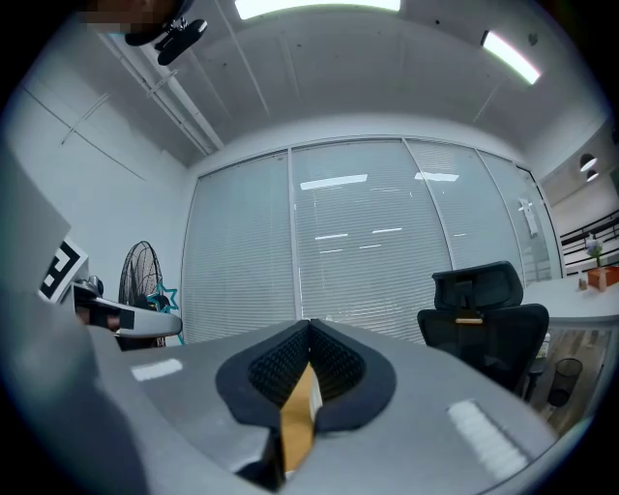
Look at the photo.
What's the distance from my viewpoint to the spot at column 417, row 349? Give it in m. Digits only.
0.056
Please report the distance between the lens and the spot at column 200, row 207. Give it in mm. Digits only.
1272
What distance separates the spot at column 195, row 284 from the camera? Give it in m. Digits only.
1.070
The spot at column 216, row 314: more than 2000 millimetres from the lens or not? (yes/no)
no
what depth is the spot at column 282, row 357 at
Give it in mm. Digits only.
71
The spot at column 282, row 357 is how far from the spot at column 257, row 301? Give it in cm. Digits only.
100.1
